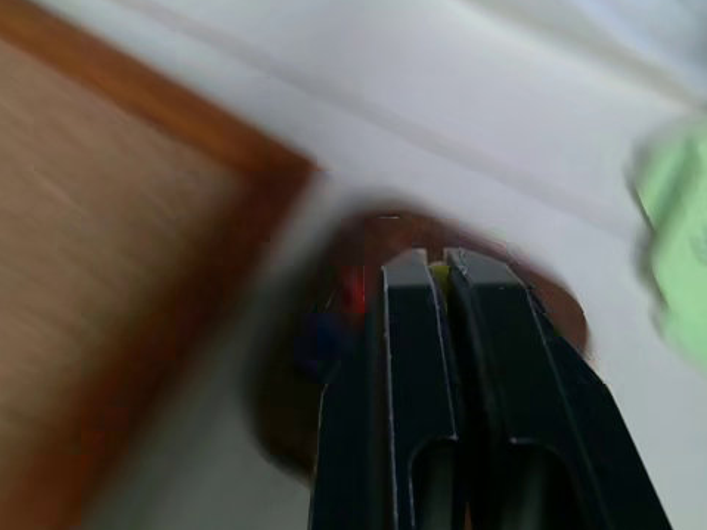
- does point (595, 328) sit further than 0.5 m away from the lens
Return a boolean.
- False
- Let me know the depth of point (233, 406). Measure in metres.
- 0.152 m.
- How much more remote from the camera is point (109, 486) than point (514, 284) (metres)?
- 0.059 m.
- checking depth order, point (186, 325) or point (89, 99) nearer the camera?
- Point (186, 325).
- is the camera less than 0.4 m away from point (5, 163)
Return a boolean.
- True
